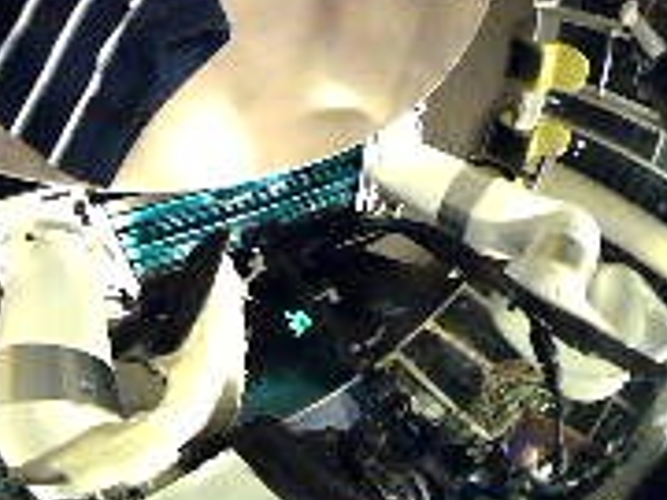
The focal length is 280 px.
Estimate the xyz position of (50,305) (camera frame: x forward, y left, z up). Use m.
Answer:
(0.146, 0.191, -0.064)

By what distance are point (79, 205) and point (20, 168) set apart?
8.7cm

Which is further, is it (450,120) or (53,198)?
(450,120)

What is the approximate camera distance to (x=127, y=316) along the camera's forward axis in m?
0.300

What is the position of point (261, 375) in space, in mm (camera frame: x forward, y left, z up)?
(304, 70, -140)

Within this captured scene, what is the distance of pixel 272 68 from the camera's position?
16.6 cm

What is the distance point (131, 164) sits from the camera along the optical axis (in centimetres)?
14.7

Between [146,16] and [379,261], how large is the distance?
44.6 cm

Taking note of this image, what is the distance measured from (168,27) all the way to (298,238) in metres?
0.335

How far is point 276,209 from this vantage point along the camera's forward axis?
1.150ft

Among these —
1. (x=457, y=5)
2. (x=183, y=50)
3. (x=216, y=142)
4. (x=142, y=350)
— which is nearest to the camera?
(x=183, y=50)

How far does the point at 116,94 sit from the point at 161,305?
0.293 meters

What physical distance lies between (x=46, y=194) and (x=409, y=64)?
1.233 feet

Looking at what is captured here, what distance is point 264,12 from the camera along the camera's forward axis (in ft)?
0.441

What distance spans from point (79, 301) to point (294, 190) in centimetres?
26.3

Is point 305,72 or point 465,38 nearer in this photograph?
point 305,72

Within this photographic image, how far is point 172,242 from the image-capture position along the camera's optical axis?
0.931ft

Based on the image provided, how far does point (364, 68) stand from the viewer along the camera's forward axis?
0.721 ft

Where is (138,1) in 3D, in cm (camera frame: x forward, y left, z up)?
(7.6, 9.3, 11.3)

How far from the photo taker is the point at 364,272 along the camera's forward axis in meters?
0.451

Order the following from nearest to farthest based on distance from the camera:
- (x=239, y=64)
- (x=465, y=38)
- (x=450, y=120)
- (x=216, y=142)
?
1. (x=239, y=64)
2. (x=216, y=142)
3. (x=465, y=38)
4. (x=450, y=120)

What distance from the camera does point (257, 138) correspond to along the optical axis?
0.197 metres

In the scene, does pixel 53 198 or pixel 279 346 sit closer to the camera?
pixel 53 198
